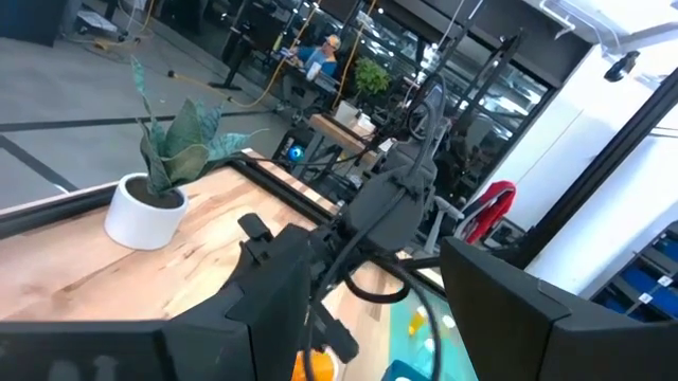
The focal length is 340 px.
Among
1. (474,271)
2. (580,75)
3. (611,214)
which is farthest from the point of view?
(580,75)

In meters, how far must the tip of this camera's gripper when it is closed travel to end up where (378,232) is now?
0.189

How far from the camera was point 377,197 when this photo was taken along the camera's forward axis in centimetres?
30.4

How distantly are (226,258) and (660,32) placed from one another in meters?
4.723

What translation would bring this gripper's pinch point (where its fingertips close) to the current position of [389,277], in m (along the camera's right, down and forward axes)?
(0.107, 0.192, 0.752)

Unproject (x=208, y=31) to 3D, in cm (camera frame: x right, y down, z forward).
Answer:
(-179.6, -217.6, 455.2)

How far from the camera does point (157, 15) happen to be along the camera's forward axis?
4575mm

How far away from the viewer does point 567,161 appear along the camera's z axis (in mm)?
4001

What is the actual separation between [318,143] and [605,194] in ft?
10.995

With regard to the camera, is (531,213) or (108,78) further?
(531,213)

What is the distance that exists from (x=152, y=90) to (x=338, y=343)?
11.718 feet

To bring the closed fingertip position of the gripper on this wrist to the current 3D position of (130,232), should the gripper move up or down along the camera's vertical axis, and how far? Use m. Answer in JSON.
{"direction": "down", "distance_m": 0.036}

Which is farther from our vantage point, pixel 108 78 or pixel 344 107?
pixel 108 78

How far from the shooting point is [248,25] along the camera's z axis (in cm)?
414.6

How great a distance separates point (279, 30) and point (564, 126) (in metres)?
3.554

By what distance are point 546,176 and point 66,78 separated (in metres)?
4.843

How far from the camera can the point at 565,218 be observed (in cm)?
77.2

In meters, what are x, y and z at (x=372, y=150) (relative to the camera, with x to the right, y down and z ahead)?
(0.188, -0.272, 2.176)

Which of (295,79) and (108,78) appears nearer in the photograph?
(108,78)

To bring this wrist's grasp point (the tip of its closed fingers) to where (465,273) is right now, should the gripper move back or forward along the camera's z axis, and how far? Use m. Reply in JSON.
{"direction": "back", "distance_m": 0.023}

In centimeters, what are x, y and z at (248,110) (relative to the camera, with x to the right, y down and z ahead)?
(-115.1, -101.9, 419.0)

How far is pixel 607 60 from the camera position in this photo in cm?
378.0

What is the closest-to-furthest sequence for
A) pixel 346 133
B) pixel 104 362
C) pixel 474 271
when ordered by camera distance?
pixel 104 362 → pixel 474 271 → pixel 346 133

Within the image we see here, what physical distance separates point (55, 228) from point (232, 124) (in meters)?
3.226

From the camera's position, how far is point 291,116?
4293mm

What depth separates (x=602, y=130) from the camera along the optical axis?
12.506 feet

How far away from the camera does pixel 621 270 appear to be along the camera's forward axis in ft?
12.168
